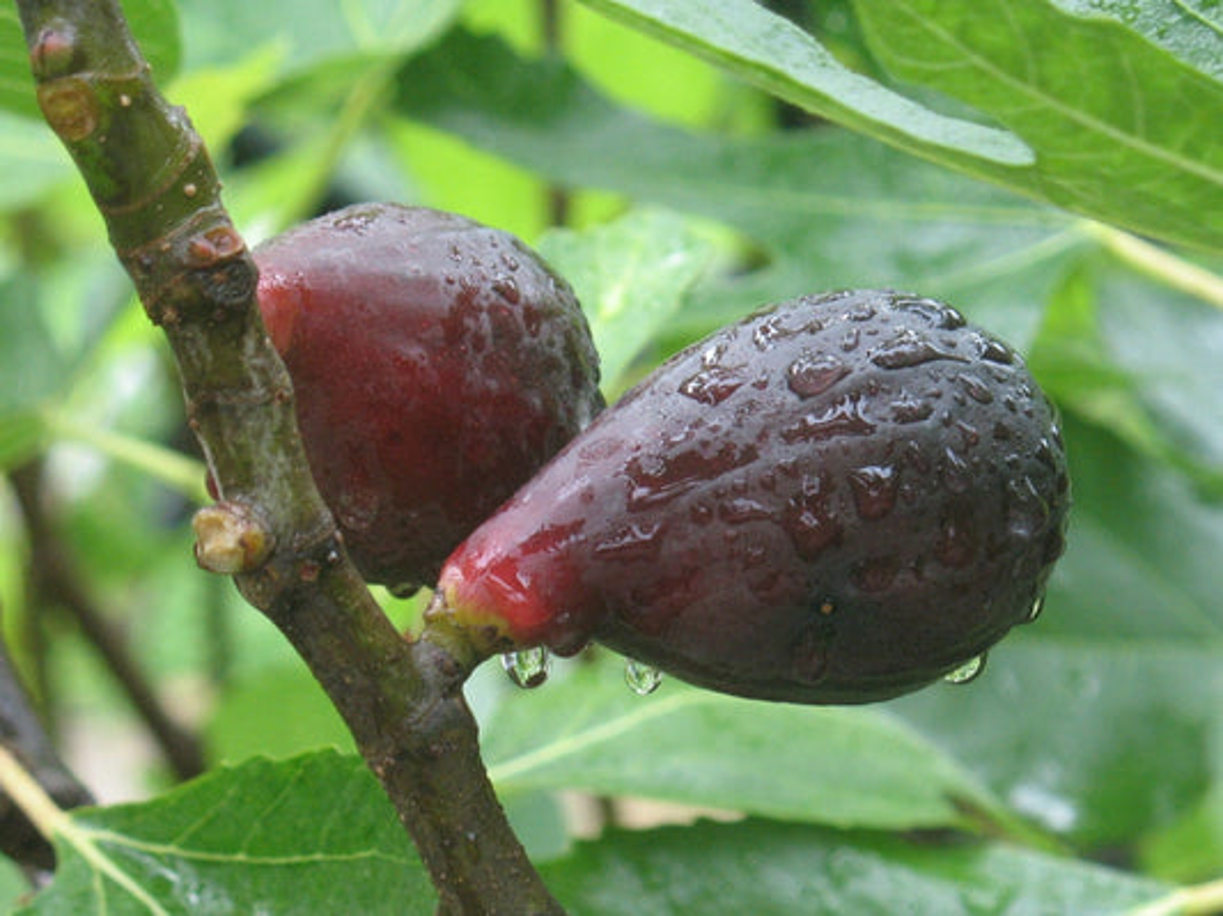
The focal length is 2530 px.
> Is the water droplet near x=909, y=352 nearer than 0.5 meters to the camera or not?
yes
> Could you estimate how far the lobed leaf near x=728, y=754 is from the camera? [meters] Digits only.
0.314
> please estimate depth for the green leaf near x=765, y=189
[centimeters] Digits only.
38.4
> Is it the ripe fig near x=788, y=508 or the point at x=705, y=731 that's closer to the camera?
ripe fig near x=788, y=508
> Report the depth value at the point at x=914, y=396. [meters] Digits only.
0.225
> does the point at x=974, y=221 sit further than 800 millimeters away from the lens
no
